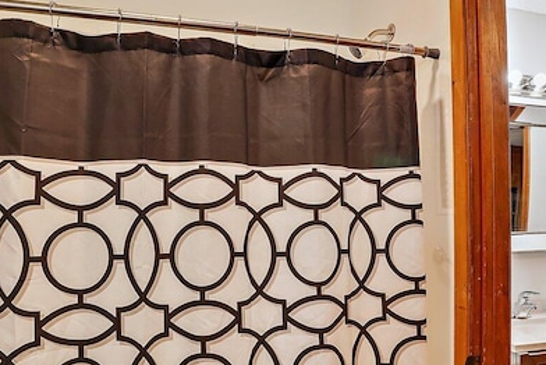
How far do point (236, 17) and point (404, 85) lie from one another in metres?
1.05

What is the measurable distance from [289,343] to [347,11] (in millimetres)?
1627

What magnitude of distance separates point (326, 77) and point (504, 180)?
1.75 ft

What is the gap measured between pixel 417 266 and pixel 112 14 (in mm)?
938

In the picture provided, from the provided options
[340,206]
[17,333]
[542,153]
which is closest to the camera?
[17,333]

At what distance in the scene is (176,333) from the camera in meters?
1.00

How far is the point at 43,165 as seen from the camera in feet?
3.26

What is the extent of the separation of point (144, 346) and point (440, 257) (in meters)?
0.82

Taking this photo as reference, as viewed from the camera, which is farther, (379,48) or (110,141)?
(379,48)

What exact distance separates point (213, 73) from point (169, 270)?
18.6 inches

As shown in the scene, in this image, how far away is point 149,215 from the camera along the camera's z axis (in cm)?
102

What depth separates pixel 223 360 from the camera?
3.33ft

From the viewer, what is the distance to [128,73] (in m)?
1.08

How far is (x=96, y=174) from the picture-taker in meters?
1.01

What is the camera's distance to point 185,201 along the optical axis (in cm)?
104

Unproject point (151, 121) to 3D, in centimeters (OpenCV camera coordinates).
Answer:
(-27, -13, 107)

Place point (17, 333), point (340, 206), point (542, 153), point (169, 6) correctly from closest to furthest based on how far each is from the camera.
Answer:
1. point (17, 333)
2. point (340, 206)
3. point (169, 6)
4. point (542, 153)

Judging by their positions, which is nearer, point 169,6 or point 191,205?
point 191,205

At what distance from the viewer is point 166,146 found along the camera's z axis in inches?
41.7

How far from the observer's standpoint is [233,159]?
1.09m

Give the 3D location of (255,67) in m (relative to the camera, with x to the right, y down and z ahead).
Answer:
(-0.04, -0.28, 1.16)

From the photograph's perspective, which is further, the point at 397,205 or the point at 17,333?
the point at 397,205

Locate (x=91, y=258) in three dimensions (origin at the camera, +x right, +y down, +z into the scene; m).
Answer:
(-0.38, 0.16, 0.98)
